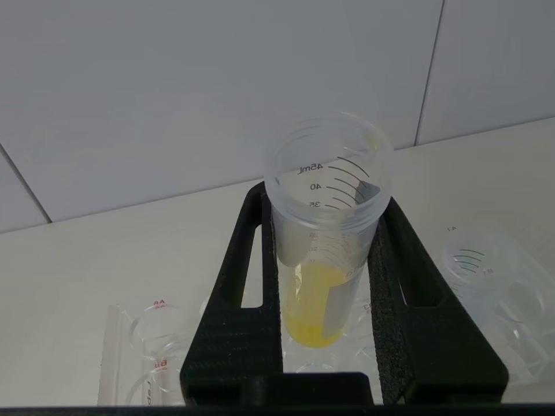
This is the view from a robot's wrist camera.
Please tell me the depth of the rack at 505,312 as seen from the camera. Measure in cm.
Somewhere near 26.4 centimetres.
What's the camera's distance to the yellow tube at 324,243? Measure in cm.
That's 10.4 centimetres.
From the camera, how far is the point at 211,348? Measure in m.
I'd estimate 0.071 metres.
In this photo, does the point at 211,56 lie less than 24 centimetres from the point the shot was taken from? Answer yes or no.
No.
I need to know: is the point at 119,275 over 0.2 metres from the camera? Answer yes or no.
Yes.
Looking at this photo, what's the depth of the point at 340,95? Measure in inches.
Estimated at 14.1 inches.
